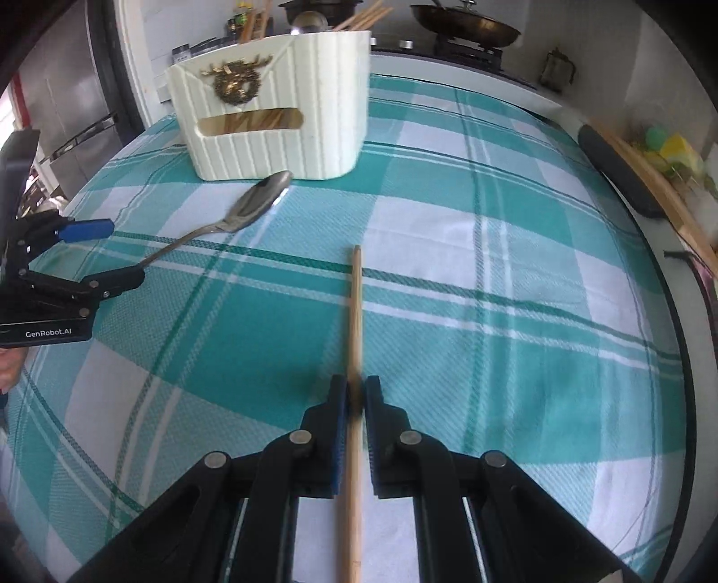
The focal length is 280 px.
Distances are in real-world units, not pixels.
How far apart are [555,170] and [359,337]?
0.347 m

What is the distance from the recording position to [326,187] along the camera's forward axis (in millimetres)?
205

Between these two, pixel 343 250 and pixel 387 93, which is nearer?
pixel 343 250

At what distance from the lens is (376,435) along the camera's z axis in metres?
0.075

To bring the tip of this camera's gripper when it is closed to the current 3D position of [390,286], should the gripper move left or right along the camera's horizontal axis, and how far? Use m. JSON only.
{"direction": "right", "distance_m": 0.020}

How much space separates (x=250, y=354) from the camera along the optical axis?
0.442 feet

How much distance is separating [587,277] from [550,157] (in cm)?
24.1

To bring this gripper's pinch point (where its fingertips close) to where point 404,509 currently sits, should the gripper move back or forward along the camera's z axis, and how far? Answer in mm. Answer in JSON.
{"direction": "back", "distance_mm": 31}

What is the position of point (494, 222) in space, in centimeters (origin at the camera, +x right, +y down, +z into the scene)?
(11.0, -6.9, 18.8)

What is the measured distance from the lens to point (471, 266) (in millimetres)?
165

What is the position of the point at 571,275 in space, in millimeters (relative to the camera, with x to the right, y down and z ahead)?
(171, -27, 165)

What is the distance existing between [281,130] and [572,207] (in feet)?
0.960

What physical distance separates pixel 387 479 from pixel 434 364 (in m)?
0.081

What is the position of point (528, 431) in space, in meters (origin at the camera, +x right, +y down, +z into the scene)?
(0.091, 0.063, 0.112)

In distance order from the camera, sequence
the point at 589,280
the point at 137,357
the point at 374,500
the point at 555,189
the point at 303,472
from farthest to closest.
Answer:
the point at 555,189, the point at 589,280, the point at 137,357, the point at 374,500, the point at 303,472

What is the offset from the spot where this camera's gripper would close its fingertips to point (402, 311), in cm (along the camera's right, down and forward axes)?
(2.5, -3.6, 2.0)

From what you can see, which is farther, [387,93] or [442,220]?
[387,93]

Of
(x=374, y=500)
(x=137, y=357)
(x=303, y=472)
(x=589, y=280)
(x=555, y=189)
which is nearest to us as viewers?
(x=303, y=472)

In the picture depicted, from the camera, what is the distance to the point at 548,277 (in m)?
0.163

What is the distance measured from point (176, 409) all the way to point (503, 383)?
0.568 feet

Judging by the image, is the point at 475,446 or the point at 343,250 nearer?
the point at 475,446

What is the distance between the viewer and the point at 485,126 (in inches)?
11.88

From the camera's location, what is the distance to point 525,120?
1.156 feet

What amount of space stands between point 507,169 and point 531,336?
0.203 meters

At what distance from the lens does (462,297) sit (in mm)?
154

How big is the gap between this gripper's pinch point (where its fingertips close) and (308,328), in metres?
0.040

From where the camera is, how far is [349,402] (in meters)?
0.116
